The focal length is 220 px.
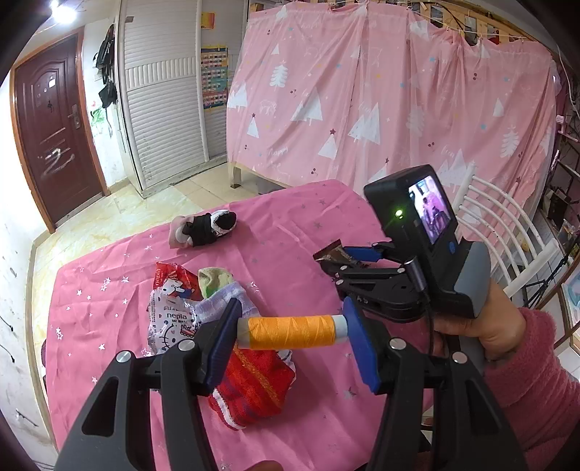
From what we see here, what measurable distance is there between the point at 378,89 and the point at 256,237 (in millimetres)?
1073

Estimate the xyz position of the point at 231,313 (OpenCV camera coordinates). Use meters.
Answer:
(-0.028, 0.032, 0.100)

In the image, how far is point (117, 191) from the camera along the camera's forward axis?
186.3 centimetres

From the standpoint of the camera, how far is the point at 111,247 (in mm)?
273

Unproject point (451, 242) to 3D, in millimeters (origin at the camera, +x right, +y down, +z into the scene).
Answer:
(131, -3, 148)

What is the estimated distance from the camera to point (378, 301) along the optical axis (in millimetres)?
160

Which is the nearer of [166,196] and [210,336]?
[210,336]

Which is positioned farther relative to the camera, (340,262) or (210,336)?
(340,262)

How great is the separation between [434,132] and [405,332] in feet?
3.589

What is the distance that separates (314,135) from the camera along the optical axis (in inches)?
46.78

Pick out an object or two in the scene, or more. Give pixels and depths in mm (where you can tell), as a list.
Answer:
- brown wrapper (332, 254): 268 mm
- white chair (508, 232)
- red wrapper (174, 279): 222 mm
- orange thread spool (290, 332)
- pink curtain (399, 109): 828 mm
- nepia tissue wrapper (170, 319): 169 mm

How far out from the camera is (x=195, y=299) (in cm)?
21.2

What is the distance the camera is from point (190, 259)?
272 millimetres

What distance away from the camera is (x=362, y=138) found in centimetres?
103.4

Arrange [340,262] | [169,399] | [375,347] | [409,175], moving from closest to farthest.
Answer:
[169,399] < [375,347] < [409,175] < [340,262]

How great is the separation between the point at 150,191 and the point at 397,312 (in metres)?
2.234

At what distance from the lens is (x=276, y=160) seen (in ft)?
4.647

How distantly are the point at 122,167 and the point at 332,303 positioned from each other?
2677 mm
